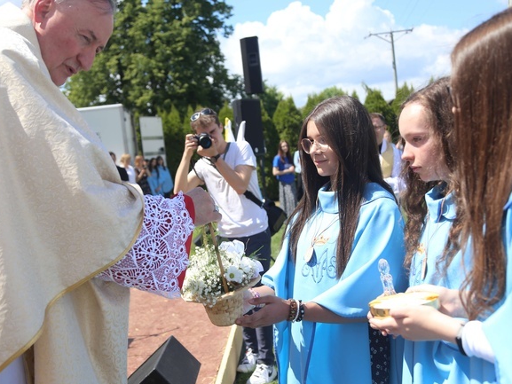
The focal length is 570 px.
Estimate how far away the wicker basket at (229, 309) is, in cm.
256.4
